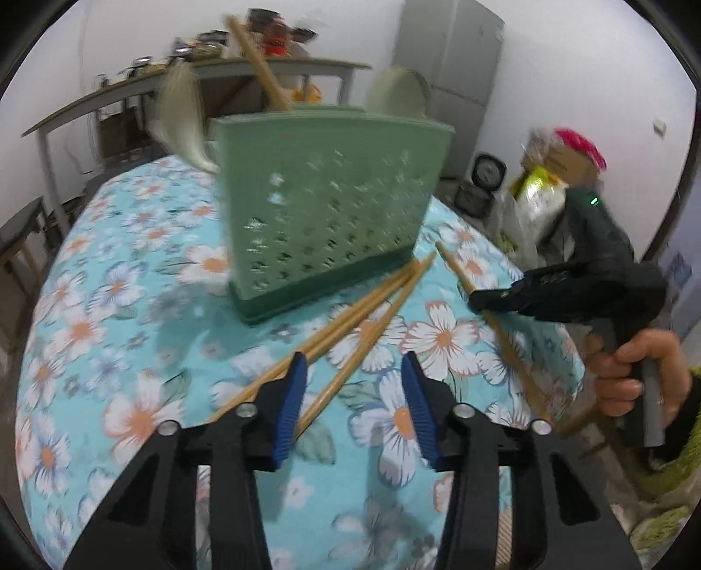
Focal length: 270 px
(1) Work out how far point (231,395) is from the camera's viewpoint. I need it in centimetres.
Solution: 15.1 cm
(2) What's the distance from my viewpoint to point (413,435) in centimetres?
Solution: 15.2 cm
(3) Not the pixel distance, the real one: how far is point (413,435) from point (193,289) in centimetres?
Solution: 20.7 cm
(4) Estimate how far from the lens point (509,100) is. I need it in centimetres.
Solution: 143.4 cm
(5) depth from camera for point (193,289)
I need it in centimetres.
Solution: 20.6 cm
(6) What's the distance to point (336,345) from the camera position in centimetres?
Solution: 19.3 cm
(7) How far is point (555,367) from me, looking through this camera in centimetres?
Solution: 21.3 cm
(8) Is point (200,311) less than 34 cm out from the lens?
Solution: Yes
